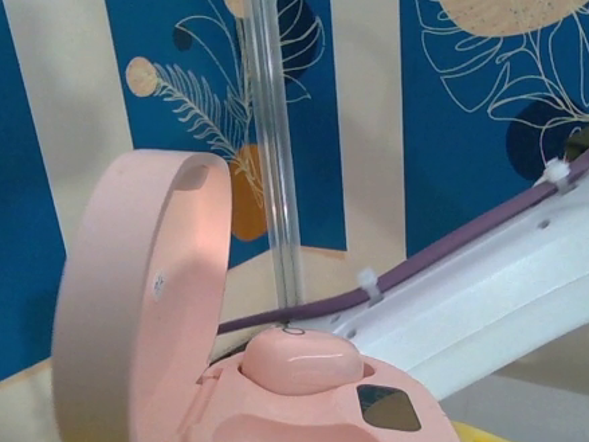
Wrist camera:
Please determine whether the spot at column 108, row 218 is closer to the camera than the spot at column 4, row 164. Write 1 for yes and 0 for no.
1
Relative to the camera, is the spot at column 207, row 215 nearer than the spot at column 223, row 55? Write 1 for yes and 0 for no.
1
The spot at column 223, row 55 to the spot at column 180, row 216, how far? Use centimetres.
80.1
